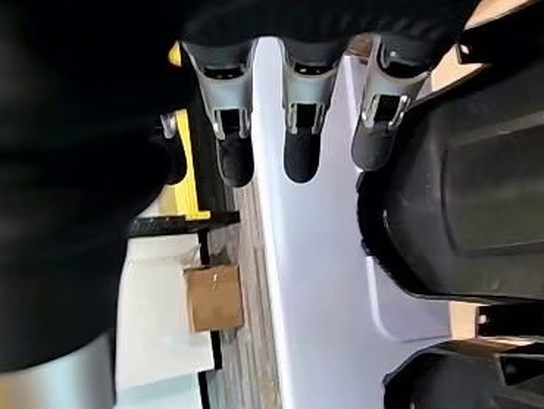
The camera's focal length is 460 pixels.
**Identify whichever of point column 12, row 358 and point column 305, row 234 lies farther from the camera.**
Point column 305, row 234, I'd say.

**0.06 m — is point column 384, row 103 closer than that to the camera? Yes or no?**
no

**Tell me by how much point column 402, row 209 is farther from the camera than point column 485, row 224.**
Point column 402, row 209 is farther by 0.061 m.

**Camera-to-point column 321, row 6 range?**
Its depth is about 0.078 m.

